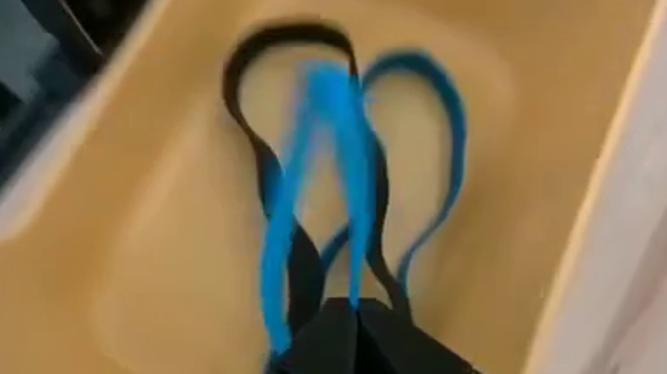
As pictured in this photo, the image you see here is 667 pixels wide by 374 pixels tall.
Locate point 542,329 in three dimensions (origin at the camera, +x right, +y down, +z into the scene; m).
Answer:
(0.049, 0.034, 0.134)

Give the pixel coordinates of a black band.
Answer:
(249, 44)

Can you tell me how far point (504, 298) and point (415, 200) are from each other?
6.1 cm

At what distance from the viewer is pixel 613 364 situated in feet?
0.662

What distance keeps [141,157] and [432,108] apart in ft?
0.367

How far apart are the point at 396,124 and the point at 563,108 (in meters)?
0.060

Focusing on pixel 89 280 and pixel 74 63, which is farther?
pixel 74 63

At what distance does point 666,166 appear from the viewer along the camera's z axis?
0.745 ft

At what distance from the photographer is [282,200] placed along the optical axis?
0.207m

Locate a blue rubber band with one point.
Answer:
(328,169)

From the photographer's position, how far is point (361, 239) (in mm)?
203

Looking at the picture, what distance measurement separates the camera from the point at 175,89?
19.7cm

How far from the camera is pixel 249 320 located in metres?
0.195

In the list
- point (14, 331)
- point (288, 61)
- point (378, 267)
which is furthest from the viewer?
point (288, 61)

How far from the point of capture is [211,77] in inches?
8.48

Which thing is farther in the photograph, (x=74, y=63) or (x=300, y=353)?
(x=74, y=63)

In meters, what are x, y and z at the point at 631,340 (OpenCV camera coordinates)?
(0.106, 0.055, 0.205)

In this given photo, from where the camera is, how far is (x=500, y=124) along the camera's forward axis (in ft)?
0.732

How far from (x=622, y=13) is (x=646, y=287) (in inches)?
3.98
